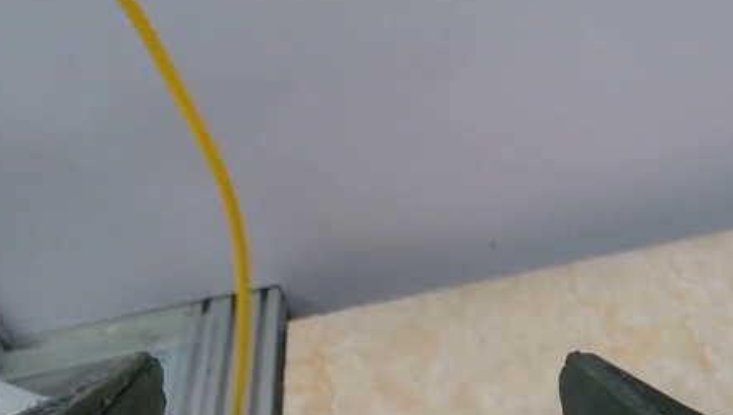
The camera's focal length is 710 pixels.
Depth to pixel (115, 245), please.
The depth is 66.0 centimetres.

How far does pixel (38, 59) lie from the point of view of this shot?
Depth: 56.1 centimetres.

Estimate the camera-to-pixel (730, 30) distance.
Depth: 57.0 centimetres.

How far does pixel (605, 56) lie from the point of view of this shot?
The depth is 57.8 centimetres.

